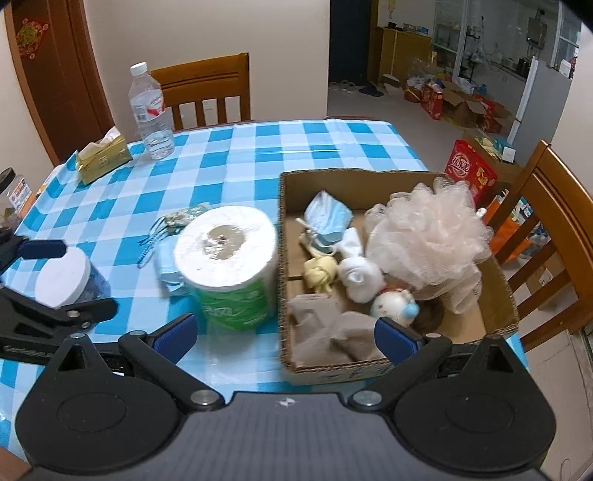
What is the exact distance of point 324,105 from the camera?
201.2 centimetres

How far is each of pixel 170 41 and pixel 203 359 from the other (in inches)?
85.28

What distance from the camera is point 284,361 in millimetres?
210

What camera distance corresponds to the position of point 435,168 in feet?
5.987

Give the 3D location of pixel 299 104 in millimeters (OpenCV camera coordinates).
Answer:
(101, -1200, 1991)

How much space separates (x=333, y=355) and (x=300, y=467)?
0.226 metres

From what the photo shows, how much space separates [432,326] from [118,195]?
1.895 feet

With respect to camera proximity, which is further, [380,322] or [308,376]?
[308,376]

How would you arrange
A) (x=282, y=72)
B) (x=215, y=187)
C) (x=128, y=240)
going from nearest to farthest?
(x=128, y=240)
(x=215, y=187)
(x=282, y=72)

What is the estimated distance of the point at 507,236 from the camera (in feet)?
3.798

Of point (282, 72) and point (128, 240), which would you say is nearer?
point (128, 240)

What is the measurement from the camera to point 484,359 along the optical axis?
0.206 feet

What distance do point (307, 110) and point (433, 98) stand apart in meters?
1.582

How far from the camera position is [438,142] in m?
2.109

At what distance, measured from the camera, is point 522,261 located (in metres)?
1.229

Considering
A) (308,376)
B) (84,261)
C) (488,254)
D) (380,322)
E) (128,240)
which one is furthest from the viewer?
(128,240)

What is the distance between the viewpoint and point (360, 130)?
1.956 feet

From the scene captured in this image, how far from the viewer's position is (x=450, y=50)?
8.033 ft

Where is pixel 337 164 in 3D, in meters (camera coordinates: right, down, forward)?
(0.097, -0.172, 0.504)

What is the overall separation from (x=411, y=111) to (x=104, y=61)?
305.6 cm

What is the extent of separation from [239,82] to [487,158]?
4.965 ft

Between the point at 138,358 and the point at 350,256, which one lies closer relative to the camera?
the point at 138,358

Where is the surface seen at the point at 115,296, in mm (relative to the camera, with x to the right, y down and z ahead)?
(-241, 60, 330)
